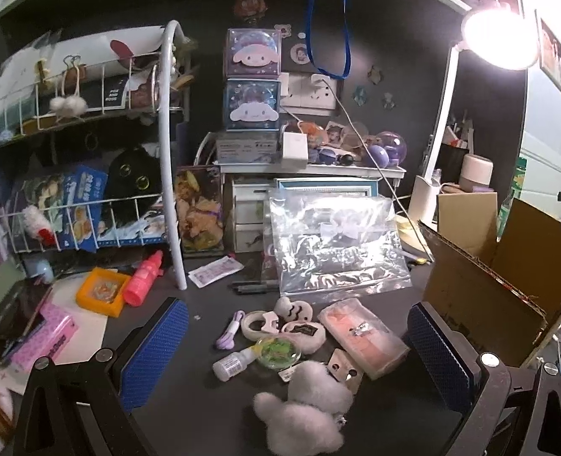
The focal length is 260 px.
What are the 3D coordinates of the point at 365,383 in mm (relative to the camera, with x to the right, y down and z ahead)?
(87, 164, 230)

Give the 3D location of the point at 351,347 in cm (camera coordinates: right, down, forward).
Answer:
(7.9, 13.6, 26.4)

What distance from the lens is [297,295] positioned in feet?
1.118

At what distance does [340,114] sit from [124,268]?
558 millimetres

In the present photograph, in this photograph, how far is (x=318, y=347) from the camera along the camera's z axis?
26.1cm

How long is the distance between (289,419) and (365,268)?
27.1 centimetres

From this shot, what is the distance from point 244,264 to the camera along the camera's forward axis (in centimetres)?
42.7

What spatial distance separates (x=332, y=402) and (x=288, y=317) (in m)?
0.144

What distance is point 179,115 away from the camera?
1.507ft

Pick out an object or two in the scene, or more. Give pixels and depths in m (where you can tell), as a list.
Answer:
- pink packet [362, 336]: 0.279 m
- fluffy white plush [301, 412]: 0.158 m
- pink box [45, 338]
- orange tray [102, 292]: 0.301 m
- white wire rack [81, 175]
- green-filled round dish [277, 353]: 0.247 m

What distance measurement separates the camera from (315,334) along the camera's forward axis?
268 mm

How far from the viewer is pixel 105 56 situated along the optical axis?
0.205 metres

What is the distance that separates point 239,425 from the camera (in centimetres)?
18.6

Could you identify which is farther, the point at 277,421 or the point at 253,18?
the point at 253,18

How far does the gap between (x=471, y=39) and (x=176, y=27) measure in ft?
1.628

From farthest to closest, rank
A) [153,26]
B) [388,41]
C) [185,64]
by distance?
[388,41] → [185,64] → [153,26]

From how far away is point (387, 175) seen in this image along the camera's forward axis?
1.443ft

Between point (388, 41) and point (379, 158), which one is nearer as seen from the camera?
point (379, 158)
